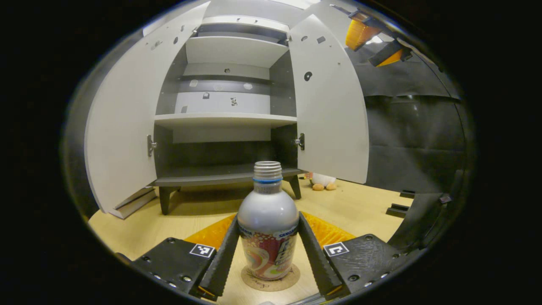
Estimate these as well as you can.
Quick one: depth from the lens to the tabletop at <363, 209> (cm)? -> 32.8
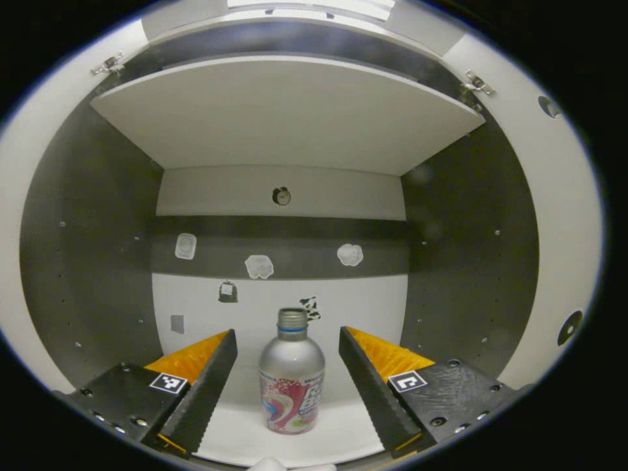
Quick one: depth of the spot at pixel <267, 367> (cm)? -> 13.7
